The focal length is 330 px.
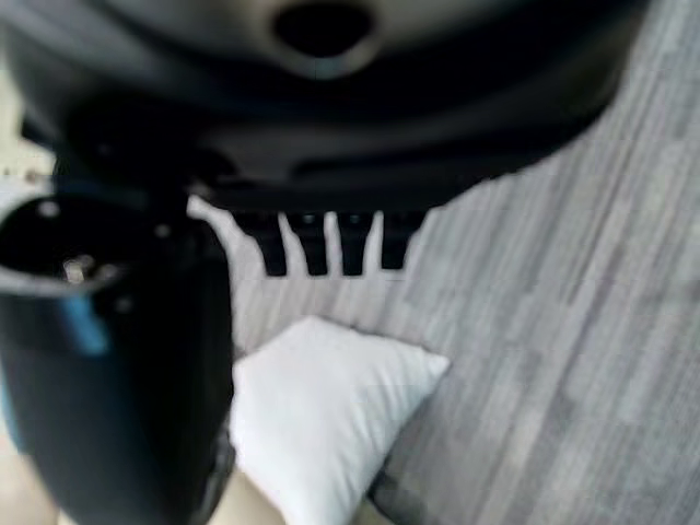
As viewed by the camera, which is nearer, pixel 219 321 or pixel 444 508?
pixel 219 321

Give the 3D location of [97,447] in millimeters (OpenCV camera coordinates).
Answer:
(-60, 42, 79)

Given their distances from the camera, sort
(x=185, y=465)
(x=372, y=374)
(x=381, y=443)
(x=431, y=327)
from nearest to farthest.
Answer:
(x=185, y=465) < (x=381, y=443) < (x=372, y=374) < (x=431, y=327)

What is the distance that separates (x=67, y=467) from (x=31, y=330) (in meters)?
0.040

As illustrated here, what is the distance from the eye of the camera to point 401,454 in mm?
734

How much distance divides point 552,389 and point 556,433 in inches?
2.69

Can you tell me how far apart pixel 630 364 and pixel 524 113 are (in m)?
0.607

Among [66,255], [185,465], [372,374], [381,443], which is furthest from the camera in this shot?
[372,374]

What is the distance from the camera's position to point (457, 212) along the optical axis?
75.3cm

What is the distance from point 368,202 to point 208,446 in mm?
88

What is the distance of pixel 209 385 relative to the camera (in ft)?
0.317

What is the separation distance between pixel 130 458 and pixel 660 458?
0.638 meters

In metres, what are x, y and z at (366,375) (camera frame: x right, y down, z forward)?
(0.035, 0.191, 0.618)

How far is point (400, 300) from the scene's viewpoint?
82.4 cm

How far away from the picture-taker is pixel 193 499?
0.334 ft

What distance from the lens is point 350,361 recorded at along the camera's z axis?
65.9 cm

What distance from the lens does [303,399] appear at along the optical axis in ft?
1.965

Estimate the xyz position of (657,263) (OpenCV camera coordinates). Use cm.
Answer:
(46.3, -1.7, 48.8)

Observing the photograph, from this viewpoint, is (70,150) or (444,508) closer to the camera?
(70,150)

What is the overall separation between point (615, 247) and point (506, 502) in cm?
46.6

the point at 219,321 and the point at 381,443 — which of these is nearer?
the point at 219,321

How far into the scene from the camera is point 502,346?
62.5cm

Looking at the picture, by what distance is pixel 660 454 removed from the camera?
17.50 inches
